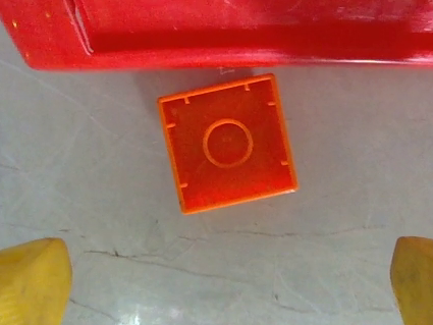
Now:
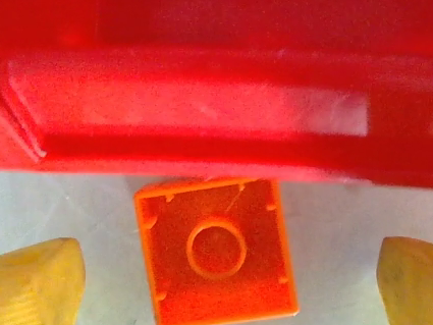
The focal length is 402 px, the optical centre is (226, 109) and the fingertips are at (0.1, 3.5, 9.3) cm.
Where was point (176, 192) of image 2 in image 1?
[193, 95]
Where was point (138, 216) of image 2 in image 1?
[161, 118]
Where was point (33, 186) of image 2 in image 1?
[61, 109]
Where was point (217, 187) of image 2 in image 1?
[226, 89]
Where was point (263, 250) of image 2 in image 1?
[266, 141]
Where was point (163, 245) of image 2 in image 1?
[183, 142]
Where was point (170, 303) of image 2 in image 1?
[191, 190]
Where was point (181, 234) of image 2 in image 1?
[198, 132]
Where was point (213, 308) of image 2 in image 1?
[226, 193]
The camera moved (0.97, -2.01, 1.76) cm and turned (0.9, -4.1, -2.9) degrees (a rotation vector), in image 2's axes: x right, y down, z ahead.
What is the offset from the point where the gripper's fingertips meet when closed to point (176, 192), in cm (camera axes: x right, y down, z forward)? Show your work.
In image 1: (193, 95)
Lens distortion: small
Without the rotation = (193, 95) rotated by (-0.9, 4.1, 2.9) degrees = (222, 100)
Shift in y = 100 - 192 = -92 px
Pixels from centre = 100 - 109 = -9 px
Depth = (focal length * move down - pixels from centre * move ahead) / shift = (402 * (-2.01) - (-9) * 1.76) / (-92) = (-808.02 - (-15.84)) / (-92) = -792.18 / (-92) = 8.6 cm
Right of the camera = (x - centre x) * depth / focal length = (176 - 226) * 8.6 / 402 = -1.1 cm
Down from the camera = (y - centre y) * depth / focal length = (192 - 109) * 8.6 / 402 = 1.8 cm
Offset = (right, down, depth) - fingertips = (-1.1, 1.8, 8.6) - (0.1, 3.5, 9.3) = (-1.2, -1.7, -0.7) cm
Is that point where the fingertips would close? no
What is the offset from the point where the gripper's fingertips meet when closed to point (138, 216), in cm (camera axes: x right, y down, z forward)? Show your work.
In image 1: (161, 118)
Lens distortion: small
Without the rotation = (161, 118) rotated by (-0.9, 4.1, 2.9) degrees = (190, 122)
Shift in y = 122 - 216 = -94 px
Pixels from centre = 122 - 109 = 13 px
Depth = (focal length * move down - pixels from centre * move ahead) / shift = (402 * (-2.01) - 13 * 1.76) / (-94) = (-808.02 - 22.88) / (-94) = -830.9 / (-94) = 8.8 cm
Right of the camera = (x - centre x) * depth / focal length = (138 - 226) * 8.8 / 402 = -1.9 cm
Down from the camera = (y - centre y) * depth / focal length = (216 - 109) * 8.8 / 402 = 2.3 cm
Offset = (right, down, depth) - fingertips = (-1.9, 2.3, 8.8) - (0.1, 3.5, 9.3) = (-2.0, -1.2, -0.5) cm
Is that point where the fingertips would close? maybe
